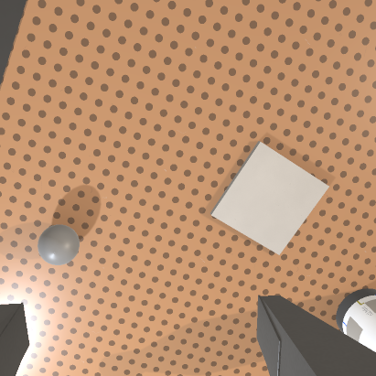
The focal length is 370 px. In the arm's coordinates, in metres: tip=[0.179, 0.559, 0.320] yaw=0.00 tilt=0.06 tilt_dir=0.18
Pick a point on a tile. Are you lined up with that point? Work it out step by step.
Tile: at (269, 198)
Going straight down, the gripper lands at: (141, 168)
Gap right in the image ≈ 0.131 m
Gap up in the image ≈ -0.036 m
Image right, in the arm's axes = (cos(yaw), sin(yaw)) = (cos(0.00), sin(0.00)) = (1.000, 0.000)
Image up, in the arm's axes = (-sin(yaw), cos(yaw)) = (0.000, 1.000)
Move = gap right · image right + gap up · image up = 0.131 · (1.000, 0.000) + (-0.036) · (0.000, 1.000) = (0.131, -0.036) m
New position = tip + move = (0.179, 0.559) + (0.131, -0.036) = (0.310, 0.523) m
Length of the move = √(0.131² + (-0.036)²) = 0.136 m
Lined up (within 0.02 m)? 0.136 ≥ 0.02, so no
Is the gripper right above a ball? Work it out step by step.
Ball: at (59, 244)
Going straight down, the gripper lands at: (141, 168)
Gap right in the image ≈ -0.080 m
Gap up in the image ≈ -0.061 m
Image right, in the arm's axes = (cos(yaw), sin(yaw)) = (cos(0.00), sin(0.00)) = (1.000, 0.000)
Image up, in the arm's axes = (-sin(yaw), cos(yaw)) = (0.000, 1.000)
Move = gap right · image right + gap up · image up = -0.080 · (1.000, 0.000) + (-0.061) · (0.000, 1.000) = (-0.080, -0.061) m
New position = tip + move = (0.179, 0.559) + (-0.080, -0.061) = (0.099, 0.498) m
Length of the move = √((-0.080)² + (-0.061)²) = 0.101 m
Lined up (within 0.02 m)? 0.101 ≥ 0.02, so no
